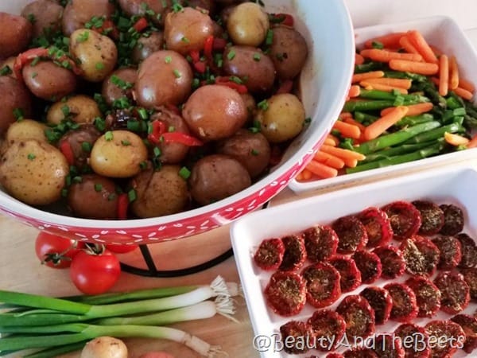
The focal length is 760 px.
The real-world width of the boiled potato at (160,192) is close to 0.040 metres.
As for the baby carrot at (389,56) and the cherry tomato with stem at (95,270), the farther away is the baby carrot.
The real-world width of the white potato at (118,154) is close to 0.039 metres.
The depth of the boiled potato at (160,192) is 0.507 metres.
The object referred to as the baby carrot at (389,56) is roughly 0.066 metres long.
